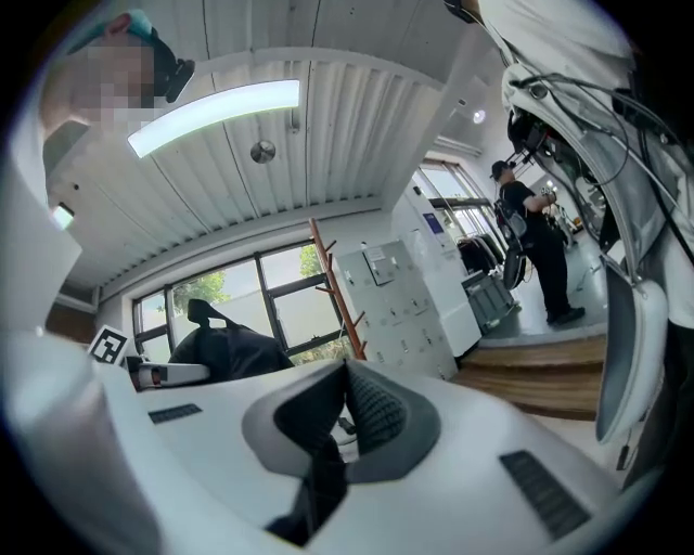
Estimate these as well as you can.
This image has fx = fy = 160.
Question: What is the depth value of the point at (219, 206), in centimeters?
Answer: 159.6 cm.

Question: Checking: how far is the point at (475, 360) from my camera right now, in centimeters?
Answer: 143.0 cm.

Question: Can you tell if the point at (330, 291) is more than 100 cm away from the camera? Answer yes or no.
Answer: No.

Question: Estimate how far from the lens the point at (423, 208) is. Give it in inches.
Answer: 118.0 in.

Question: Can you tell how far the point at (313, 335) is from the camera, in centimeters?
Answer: 211.8 cm.

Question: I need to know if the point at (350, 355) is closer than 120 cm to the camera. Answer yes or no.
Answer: No.

